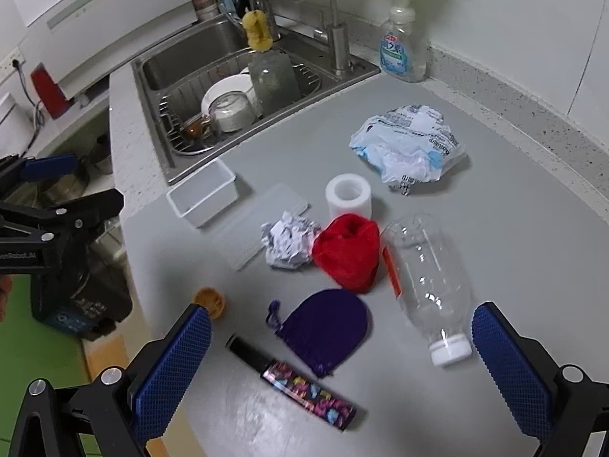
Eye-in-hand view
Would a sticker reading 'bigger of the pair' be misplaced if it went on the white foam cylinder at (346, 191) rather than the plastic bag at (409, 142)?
yes
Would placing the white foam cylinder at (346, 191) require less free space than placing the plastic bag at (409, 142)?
yes
